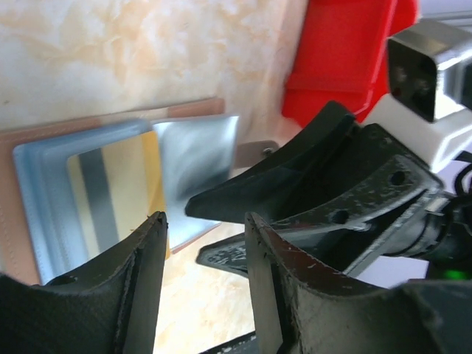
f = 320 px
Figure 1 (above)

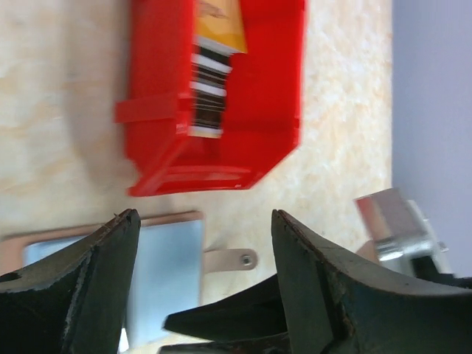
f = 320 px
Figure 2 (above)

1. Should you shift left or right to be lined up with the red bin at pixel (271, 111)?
right
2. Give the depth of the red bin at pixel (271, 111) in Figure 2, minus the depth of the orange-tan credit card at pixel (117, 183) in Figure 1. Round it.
9 cm
